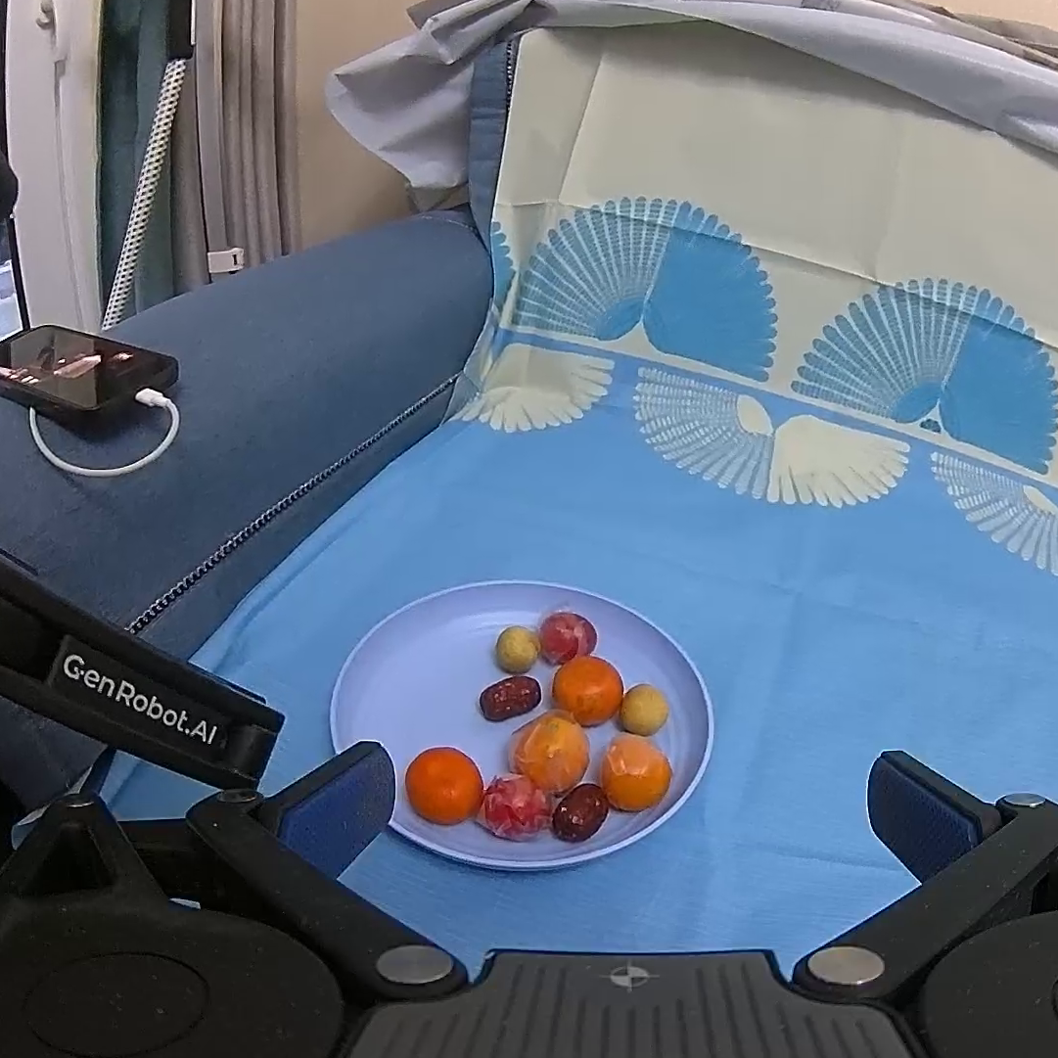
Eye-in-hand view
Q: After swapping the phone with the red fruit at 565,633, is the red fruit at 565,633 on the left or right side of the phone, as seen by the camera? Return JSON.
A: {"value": "left"}
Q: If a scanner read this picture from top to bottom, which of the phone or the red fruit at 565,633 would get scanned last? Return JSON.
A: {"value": "the red fruit"}
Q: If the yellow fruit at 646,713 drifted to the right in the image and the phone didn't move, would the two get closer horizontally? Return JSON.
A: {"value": "no"}
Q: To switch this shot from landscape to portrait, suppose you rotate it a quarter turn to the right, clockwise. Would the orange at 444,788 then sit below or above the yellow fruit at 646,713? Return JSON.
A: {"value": "above"}
